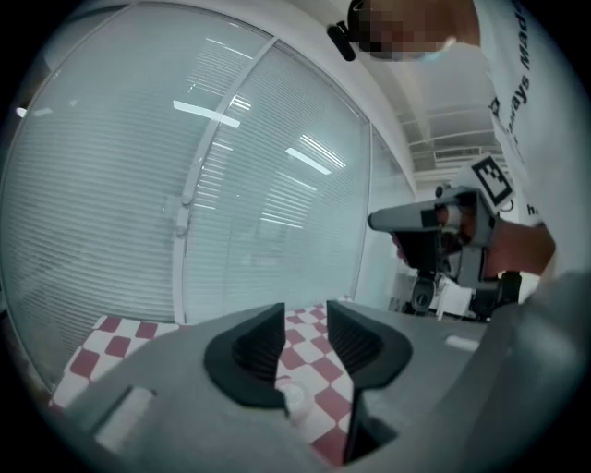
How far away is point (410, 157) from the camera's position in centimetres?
226.0

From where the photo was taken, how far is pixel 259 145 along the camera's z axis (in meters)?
0.518

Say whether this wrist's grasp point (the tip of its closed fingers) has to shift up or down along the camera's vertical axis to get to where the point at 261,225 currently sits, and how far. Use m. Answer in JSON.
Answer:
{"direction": "up", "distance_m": 0.094}

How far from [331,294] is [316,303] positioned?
0.138m

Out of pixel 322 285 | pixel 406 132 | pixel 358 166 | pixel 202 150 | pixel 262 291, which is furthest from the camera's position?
pixel 406 132

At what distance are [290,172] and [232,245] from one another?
418 mm

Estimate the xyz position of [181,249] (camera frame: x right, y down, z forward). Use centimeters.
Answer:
(-38.2, 4.5, 36.3)

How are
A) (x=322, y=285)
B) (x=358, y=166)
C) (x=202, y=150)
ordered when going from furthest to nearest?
1. (x=358, y=166)
2. (x=322, y=285)
3. (x=202, y=150)

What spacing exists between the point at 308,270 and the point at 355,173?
0.801 m

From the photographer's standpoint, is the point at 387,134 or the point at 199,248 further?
the point at 387,134

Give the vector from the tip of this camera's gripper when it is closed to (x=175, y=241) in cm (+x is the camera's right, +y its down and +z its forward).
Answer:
(-40.1, -3.5, 24.0)

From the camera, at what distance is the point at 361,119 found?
3.454 ft

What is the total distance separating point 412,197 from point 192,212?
3.322 meters

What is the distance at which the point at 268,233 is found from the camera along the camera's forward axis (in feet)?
1.906

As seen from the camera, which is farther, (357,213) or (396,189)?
(396,189)

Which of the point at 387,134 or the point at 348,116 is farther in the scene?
the point at 387,134

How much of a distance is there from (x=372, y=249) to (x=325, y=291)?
2.207 feet

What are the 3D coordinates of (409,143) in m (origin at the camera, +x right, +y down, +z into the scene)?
(2.180, -1.858, 2.065)

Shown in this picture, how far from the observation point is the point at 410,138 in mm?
2094

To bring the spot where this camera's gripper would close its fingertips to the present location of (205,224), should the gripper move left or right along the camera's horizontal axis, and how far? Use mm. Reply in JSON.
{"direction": "left", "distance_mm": 340}

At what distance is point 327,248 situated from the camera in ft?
2.678

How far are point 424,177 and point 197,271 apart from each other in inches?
149.70

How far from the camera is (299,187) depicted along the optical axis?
0.664m

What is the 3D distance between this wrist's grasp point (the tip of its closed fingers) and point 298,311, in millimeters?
668

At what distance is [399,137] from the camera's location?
1.785 metres

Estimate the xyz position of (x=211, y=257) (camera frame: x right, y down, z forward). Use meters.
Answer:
(-0.322, 0.077, 0.444)

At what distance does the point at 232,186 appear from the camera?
47.1cm
